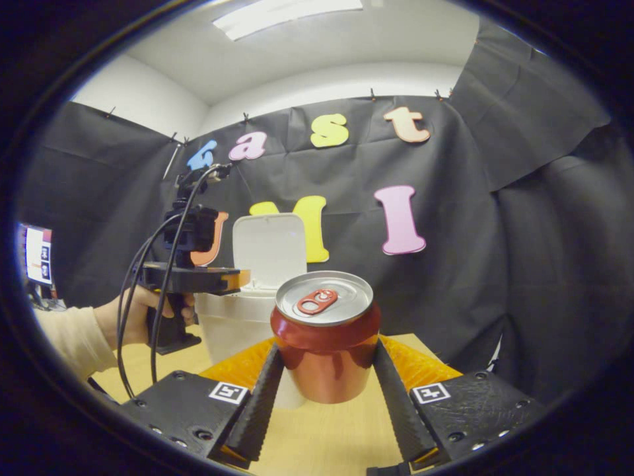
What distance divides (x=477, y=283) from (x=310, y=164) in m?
0.920

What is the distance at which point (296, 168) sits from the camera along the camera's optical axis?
37.00 inches

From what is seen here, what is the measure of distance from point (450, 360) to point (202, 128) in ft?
8.452

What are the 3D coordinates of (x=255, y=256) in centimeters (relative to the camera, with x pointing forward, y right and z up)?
(51.0, -15.5, -5.2)

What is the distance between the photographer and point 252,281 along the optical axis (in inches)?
19.94

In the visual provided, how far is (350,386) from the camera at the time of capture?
0.105 metres

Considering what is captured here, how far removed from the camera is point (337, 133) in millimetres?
921

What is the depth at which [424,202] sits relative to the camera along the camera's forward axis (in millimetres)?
725

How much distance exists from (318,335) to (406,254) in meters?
0.713

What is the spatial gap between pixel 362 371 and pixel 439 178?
2.804ft

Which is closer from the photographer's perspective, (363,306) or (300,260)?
(363,306)

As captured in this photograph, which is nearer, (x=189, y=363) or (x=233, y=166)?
(x=189, y=363)

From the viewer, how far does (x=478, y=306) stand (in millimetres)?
599

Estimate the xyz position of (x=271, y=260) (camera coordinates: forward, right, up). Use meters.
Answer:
(0.504, -0.113, -0.062)

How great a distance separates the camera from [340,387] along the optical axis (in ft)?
0.339

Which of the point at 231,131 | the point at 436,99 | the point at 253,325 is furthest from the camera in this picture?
the point at 231,131

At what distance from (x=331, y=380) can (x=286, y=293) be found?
6.8 centimetres

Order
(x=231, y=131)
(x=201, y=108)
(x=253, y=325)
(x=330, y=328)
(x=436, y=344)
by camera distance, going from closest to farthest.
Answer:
(x=330, y=328) → (x=253, y=325) → (x=436, y=344) → (x=231, y=131) → (x=201, y=108)

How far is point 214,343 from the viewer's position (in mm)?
310

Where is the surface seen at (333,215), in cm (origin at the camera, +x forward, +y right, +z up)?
(84.2, 6.7, 10.4)

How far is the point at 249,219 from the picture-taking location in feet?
1.684

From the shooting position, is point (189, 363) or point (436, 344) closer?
point (189, 363)

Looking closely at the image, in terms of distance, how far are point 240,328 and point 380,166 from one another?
2.725 feet
